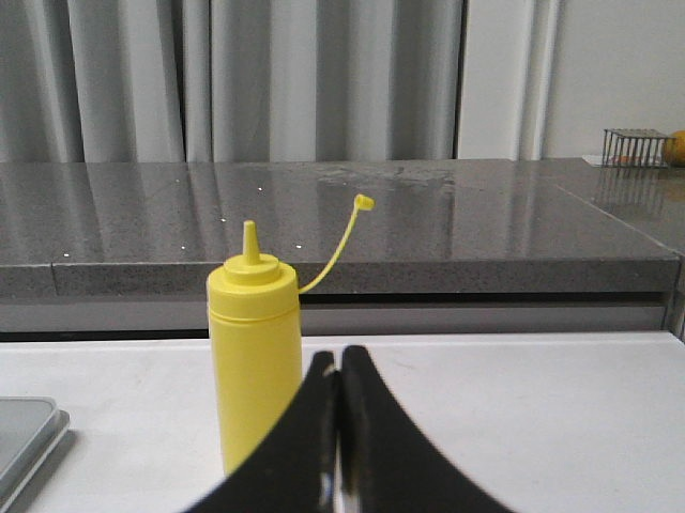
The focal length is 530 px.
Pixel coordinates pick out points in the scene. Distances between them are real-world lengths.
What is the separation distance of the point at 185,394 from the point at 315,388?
45.5cm

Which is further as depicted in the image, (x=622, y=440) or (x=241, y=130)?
(x=241, y=130)

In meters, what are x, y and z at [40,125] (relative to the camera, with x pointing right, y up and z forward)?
(-0.654, 0.260, 1.164)

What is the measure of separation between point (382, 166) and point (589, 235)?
1.716 ft

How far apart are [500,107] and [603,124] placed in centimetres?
22.8

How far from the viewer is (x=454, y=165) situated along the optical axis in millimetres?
1091

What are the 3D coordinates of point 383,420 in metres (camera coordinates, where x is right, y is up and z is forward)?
(0.007, -0.028, 0.083)

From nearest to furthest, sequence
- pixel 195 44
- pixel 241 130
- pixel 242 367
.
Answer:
pixel 242 367, pixel 195 44, pixel 241 130

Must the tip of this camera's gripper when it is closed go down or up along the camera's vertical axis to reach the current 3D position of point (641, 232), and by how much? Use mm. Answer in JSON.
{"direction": "up", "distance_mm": 46}

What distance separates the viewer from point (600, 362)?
546 millimetres

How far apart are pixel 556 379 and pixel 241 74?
2.900 feet

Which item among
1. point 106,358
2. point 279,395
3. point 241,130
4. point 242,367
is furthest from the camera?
point 241,130

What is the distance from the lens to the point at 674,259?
0.565 metres

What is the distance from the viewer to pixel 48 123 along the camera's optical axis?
1151mm

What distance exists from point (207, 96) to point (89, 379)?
73.6cm

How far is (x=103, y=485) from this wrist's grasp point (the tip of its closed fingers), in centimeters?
37.1

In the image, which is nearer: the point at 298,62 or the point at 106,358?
the point at 106,358

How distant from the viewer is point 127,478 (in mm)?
409

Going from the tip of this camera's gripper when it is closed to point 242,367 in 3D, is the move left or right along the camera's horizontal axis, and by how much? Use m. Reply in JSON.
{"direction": "left", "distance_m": 0.067}

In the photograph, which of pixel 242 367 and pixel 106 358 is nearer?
pixel 242 367

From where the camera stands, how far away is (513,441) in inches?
17.24

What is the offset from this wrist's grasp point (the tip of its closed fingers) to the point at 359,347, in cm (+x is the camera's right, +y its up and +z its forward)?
(0.1, 0.9, 0.0)

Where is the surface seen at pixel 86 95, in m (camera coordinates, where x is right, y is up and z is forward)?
(-0.529, 0.311, 1.113)

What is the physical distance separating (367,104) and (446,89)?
0.559ft

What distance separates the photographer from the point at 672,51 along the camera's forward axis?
1.086m

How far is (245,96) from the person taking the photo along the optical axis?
1.141m

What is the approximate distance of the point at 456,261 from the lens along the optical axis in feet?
1.869
